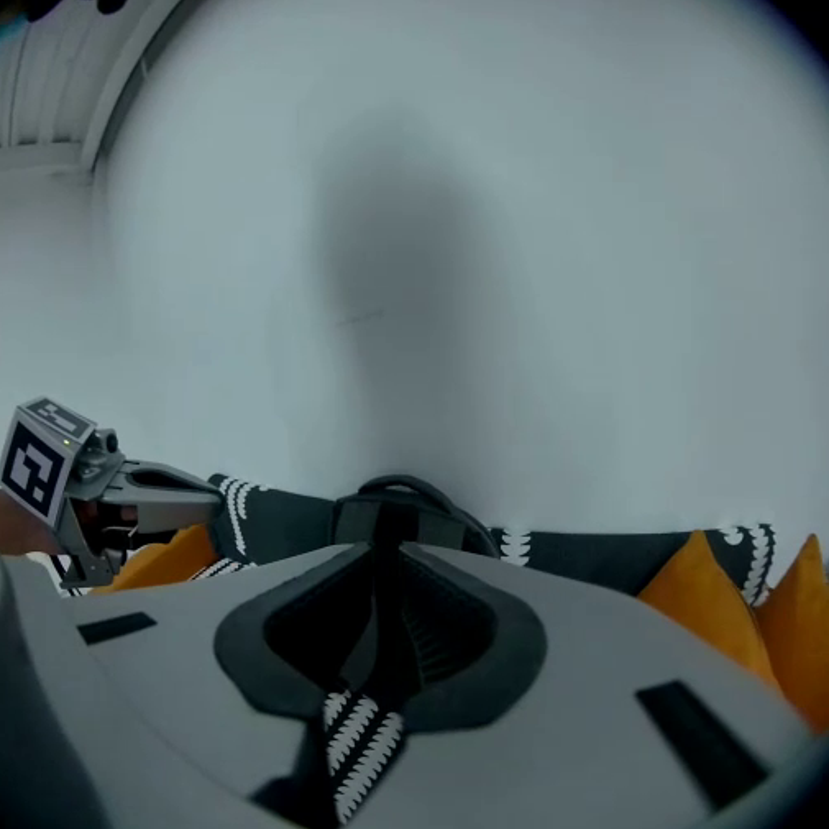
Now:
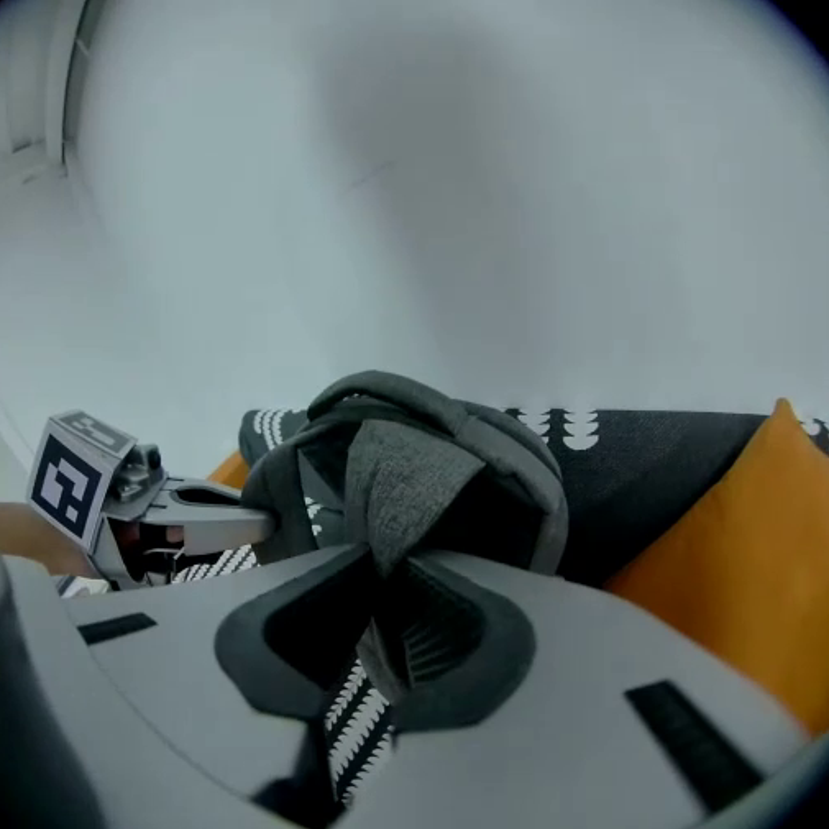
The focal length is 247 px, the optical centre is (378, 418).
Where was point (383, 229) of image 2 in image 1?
[360, 369]
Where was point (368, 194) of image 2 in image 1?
[351, 336]
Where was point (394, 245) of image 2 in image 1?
[367, 385]
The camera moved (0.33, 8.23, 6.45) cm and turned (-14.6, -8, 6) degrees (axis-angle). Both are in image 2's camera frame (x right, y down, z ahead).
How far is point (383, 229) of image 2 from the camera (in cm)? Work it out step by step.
Same point in image 1: (360, 369)
Lens distortion: too large to triangulate
Estimated depth ≈ 27.8 cm
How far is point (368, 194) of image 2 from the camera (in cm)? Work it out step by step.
Same point in image 1: (351, 336)
Lens distortion: too large to triangulate
Estimated depth ≈ 25.7 cm
